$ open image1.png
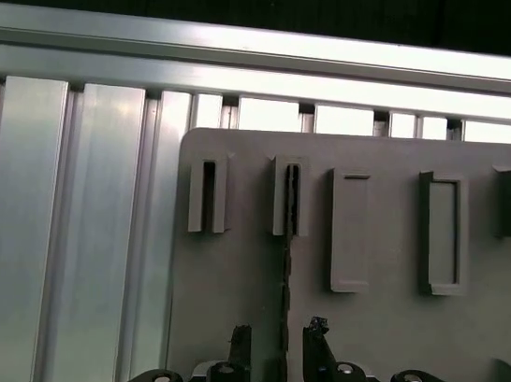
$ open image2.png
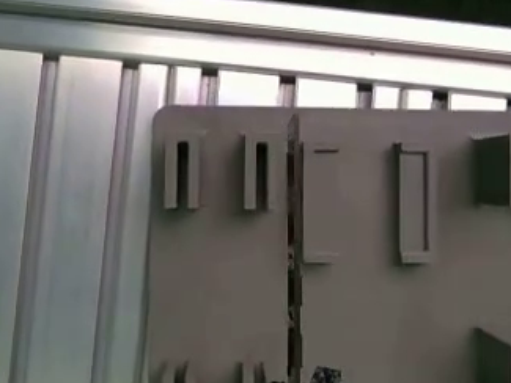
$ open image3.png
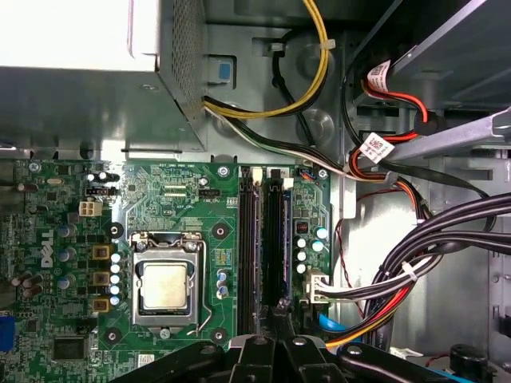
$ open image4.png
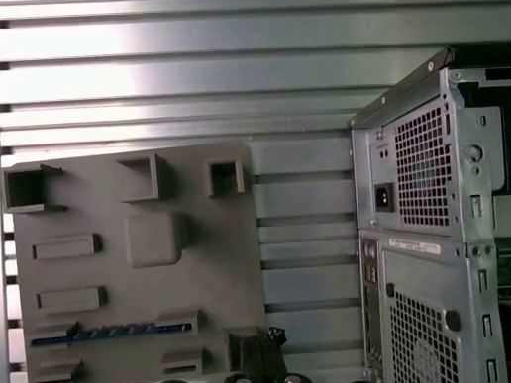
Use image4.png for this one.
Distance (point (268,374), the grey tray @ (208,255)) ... 228mm
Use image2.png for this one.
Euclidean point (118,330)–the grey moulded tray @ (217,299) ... 51mm
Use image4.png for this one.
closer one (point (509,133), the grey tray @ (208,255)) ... point (509,133)
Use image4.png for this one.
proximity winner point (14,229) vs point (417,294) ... point (417,294)
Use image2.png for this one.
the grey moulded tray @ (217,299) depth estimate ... 307mm
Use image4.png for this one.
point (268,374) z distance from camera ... 128mm
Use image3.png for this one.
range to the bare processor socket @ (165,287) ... 221mm
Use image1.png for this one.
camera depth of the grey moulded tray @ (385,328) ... 183mm
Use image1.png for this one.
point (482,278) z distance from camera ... 186mm
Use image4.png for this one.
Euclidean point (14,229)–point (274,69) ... 279mm
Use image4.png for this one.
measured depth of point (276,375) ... 126mm
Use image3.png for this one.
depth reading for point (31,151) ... 227mm
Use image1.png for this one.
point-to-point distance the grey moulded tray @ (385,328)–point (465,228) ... 62mm
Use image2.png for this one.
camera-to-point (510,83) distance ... 319mm
